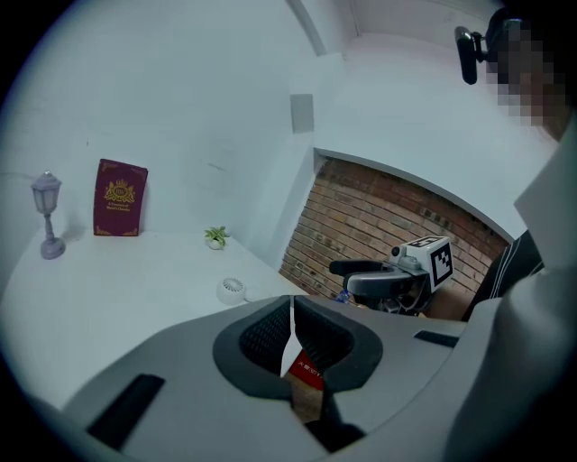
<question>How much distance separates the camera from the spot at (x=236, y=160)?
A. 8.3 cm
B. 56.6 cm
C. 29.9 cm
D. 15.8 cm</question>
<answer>B</answer>
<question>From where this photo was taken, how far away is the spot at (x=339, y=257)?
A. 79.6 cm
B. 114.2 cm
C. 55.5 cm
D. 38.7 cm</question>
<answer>A</answer>
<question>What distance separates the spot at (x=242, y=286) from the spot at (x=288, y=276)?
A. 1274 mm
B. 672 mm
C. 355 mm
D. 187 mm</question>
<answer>B</answer>
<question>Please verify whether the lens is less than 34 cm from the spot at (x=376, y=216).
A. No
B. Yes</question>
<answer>A</answer>
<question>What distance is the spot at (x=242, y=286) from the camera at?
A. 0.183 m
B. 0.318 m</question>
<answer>B</answer>
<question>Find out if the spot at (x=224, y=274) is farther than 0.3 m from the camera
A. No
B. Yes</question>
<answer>B</answer>
